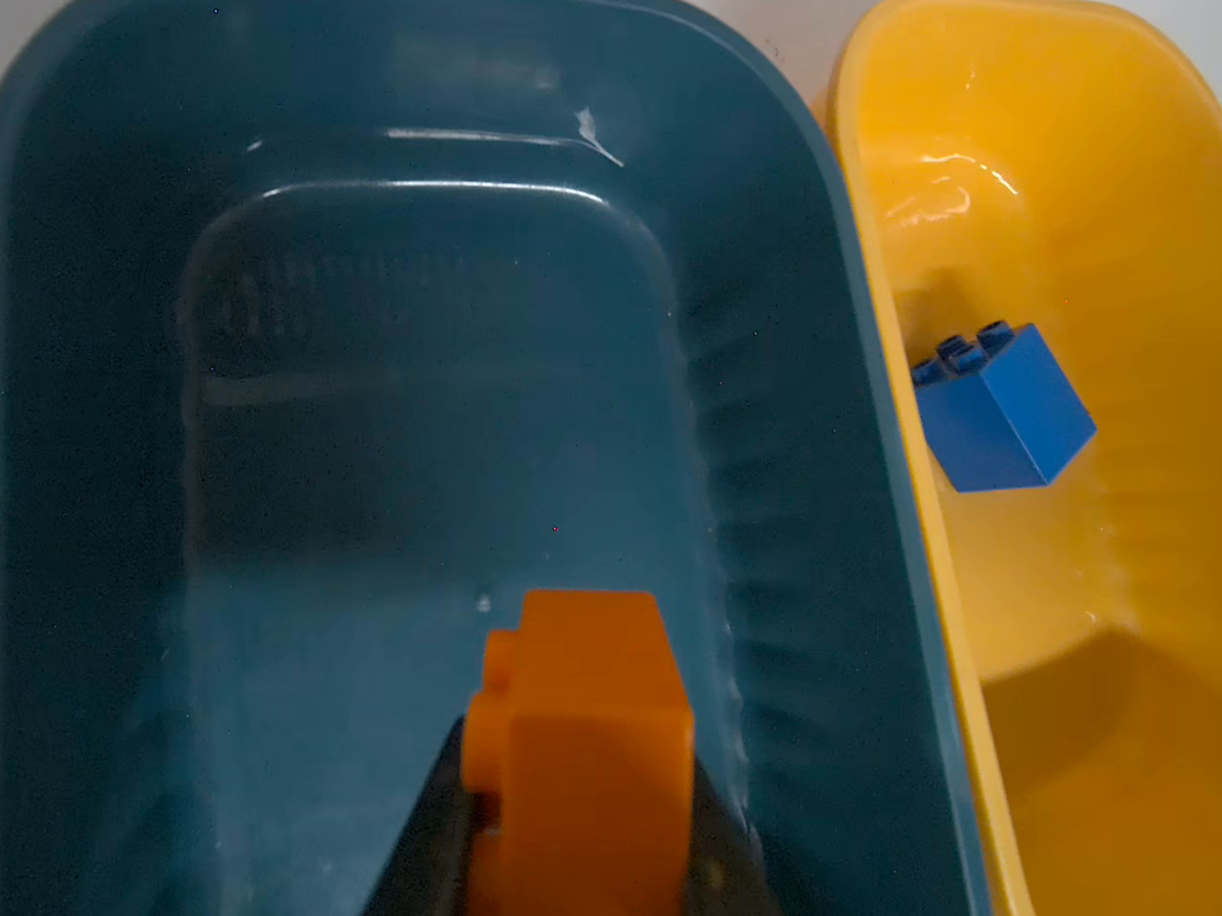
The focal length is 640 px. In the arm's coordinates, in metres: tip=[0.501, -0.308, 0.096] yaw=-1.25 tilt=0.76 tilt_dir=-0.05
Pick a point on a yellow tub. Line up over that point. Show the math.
Yellow tub: pixel (1185, 710)
Spot straight below the gripper: (459, 660)
Offset right in the picture ≈ 0.250 m
Offset up in the picture ≈ -0.026 m
Picture right, in the arm's axes = (cos(yaw), sin(yaw)) = (cos(-1.25), sin(-1.25)) = (0.315, -0.949)
Picture up, in the arm's axes = (-sin(yaw), cos(yaw)) = (0.949, 0.315)
Move = offset right × picture right + offset up × picture up = 0.250 × (0.315, -0.949) + (-0.026) × (0.949, 0.315) = (0.054, -0.245) m
Goal = tip + move = (0.501, -0.308) + (0.054, -0.245) = (0.555, -0.553) m
Distance to move = √(0.054² + (-0.245)²) = 0.251 m
Already lined up (within 0.02 m)? 0.251 ≥ 0.02, so no
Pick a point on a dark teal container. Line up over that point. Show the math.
Dark teal container: pixel (416, 309)
Spot straight below the gripper: (459, 660)
Offset right in the picture ≈ -0.015 m
Offset up in the picture ≈ 0.084 m
Picture right, in the arm's axes = (cos(yaw), sin(yaw)) = (cos(-1.25), sin(-1.25)) = (0.315, -0.949)
Picture up, in the arm's axes = (-sin(yaw), cos(yaw)) = (0.949, 0.315)
Move = offset right × picture right + offset up × picture up = -0.015 × (0.315, -0.949) + 0.084 × (0.949, 0.315) = (0.075, 0.041) m
Goal = tip + move = (0.501, -0.308) + (0.075, 0.041) = (0.576, -0.267) m
Distance to move = √(0.075² + 0.041²) = 0.085 m
Already lined up (within 0.02 m)? 0.085 ≥ 0.02, so no
